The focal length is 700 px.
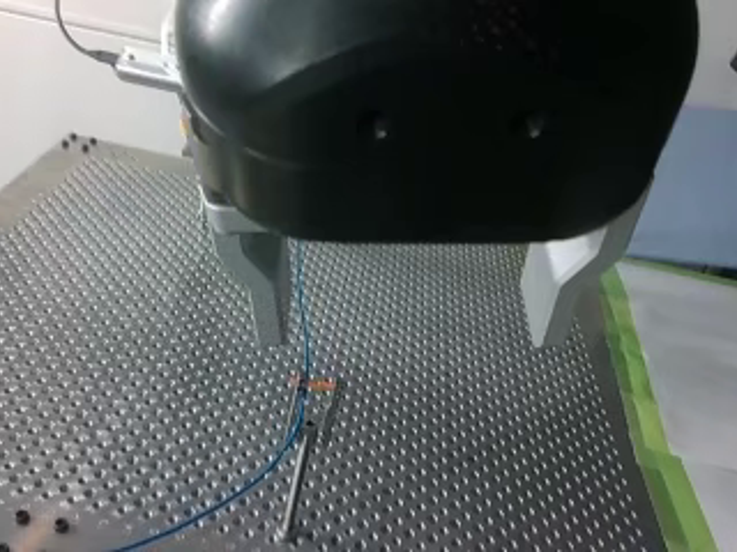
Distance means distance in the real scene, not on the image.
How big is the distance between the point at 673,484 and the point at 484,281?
356 mm

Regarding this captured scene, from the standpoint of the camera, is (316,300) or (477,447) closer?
(477,447)

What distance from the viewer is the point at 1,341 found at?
2.209 feet

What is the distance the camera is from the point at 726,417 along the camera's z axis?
80.4cm

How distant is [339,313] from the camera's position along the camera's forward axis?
0.820 metres

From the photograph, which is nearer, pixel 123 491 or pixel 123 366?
pixel 123 491

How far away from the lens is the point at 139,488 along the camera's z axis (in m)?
0.564

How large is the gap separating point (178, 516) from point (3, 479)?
0.141 m

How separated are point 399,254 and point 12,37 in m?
1.040

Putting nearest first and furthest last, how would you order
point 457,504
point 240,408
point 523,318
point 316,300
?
point 457,504 → point 240,408 → point 316,300 → point 523,318

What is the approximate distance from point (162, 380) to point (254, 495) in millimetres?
162

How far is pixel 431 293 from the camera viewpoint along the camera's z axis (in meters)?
0.898

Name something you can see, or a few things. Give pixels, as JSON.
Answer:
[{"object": "orange clip", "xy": [316, 382]}]

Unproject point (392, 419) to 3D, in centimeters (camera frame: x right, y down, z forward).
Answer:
(2.4, 14.3, 68.8)

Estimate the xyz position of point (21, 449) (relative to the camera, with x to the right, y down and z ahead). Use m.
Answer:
(-0.287, 0.144, 0.573)

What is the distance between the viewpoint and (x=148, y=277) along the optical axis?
0.808m

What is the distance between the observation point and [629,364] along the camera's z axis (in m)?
0.854

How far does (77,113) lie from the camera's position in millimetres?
1554
